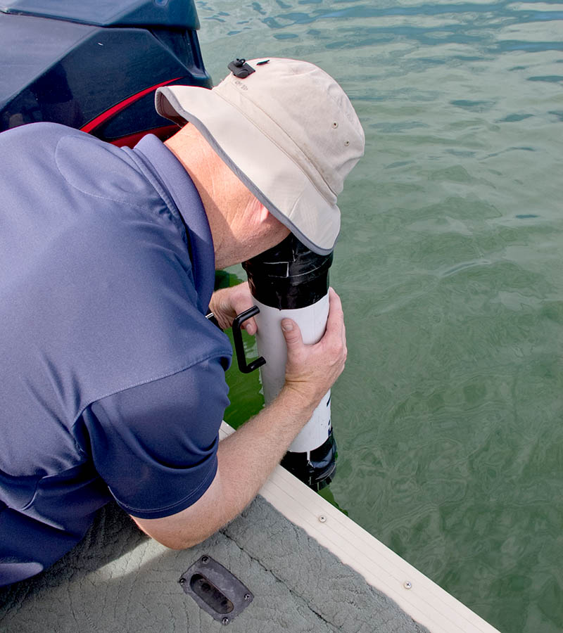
**Question:** What's the camera depth reading for the viewscope tube at 307,307?
**Answer:** Maybe 49.4 in.

**Question:** Range to the white pvc tube at 279,359?
**Answer:** I'd say 52.5 in.

**Question:** hey which is further back, the surface at 41,314 or the beige bucket hat
**Answer:** The beige bucket hat, by depth.

